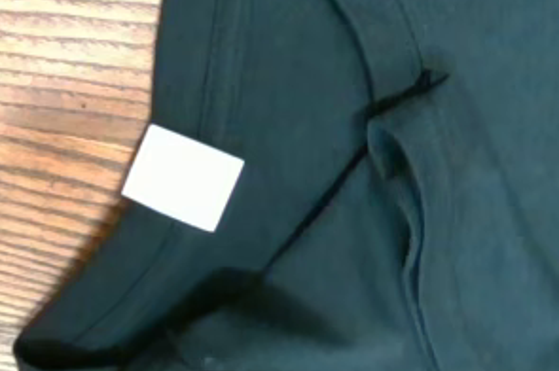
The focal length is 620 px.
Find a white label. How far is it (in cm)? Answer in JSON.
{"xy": [182, 176], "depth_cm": 21.7}
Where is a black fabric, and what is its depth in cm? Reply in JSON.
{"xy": [535, 260], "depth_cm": 23.8}
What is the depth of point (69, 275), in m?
0.23
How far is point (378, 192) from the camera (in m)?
0.23
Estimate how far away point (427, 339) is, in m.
0.24
